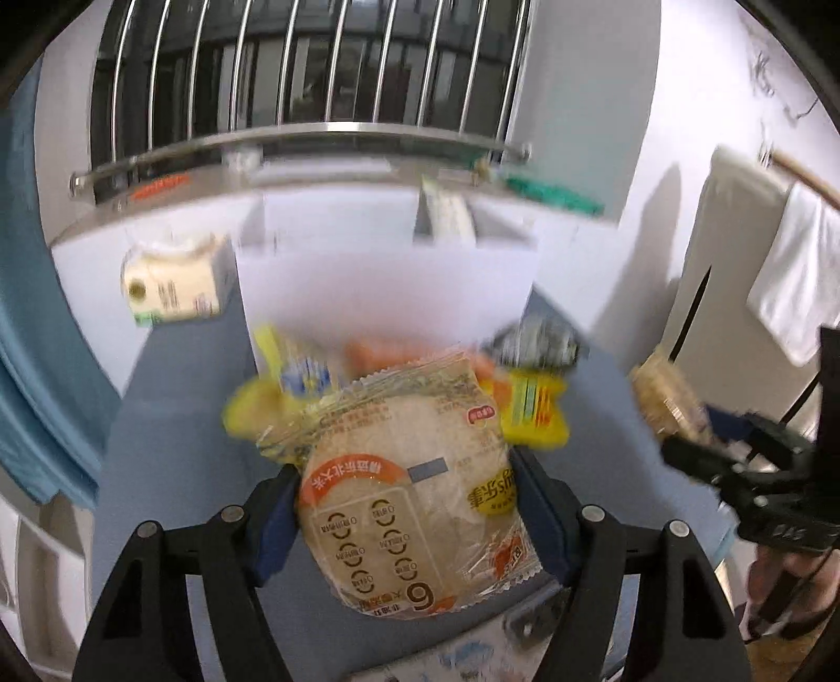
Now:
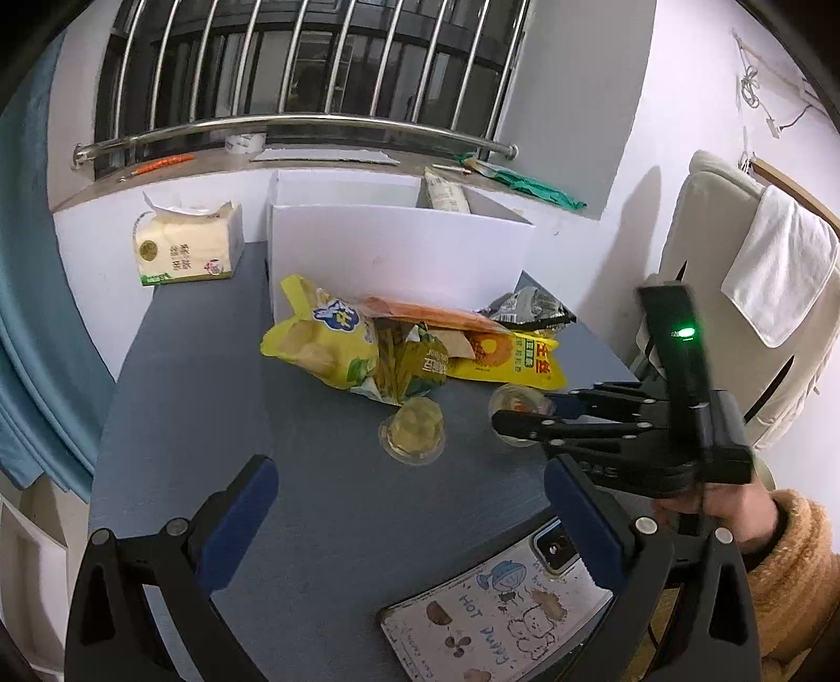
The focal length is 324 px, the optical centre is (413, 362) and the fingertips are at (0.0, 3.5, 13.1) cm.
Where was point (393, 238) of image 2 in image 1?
[376, 279]
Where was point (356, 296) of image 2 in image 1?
[336, 343]
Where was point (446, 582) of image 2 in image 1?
[406, 657]
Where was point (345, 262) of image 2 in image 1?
[326, 306]
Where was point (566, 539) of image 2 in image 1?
[542, 617]
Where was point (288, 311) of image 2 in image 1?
[265, 364]
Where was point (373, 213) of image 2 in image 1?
[350, 256]
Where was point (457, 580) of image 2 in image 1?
[417, 656]
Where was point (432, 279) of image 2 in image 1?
[426, 315]
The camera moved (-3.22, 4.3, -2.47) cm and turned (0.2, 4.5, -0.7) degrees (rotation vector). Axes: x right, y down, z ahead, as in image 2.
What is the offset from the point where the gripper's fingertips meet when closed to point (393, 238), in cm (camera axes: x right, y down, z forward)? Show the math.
Same point in image 1: (376, 279)
Lens distortion: small
Without the rotation = (376, 279) rotated by (-0.2, -4.5, 0.7) degrees = (351, 279)
Disparity in x = 351 - 393 = -42 px
Pixels from centre = 351 - 413 = -62 px
Depth = (focal length · move right - pixels from centre · move ahead) / disparity = (324 · (-3.22) - (-62) · (-2.47)) / (-42) = (-1043.28 - 153.14) / (-42) = -1196.42 / (-42) = 28.5 cm
Right of the camera ≈ -1.9 cm
Down from the camera ≈ -11.6 cm
From the fingertips = (right, down, depth) - fingertips = (-1.9, -11.6, 28.5) - (0.0, 3.5, 13.1) = (-1.9, -15.1, 15.4) cm
Would closing now pinch that exact spot? no
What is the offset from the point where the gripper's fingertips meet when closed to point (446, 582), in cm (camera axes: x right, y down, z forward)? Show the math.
Same point in image 1: (406, 657)
Lens distortion: too large to triangulate
Depth ≈ 14.3 cm
Right of the camera ≈ 1.7 cm
Down from the camera ≈ 11.7 cm
From the fingertips = (right, down, depth) - fingertips = (1.7, 11.7, 14.3) - (0.0, 3.5, 13.1) = (1.7, 8.2, 1.2) cm
Would closing now pinch that exact spot? no
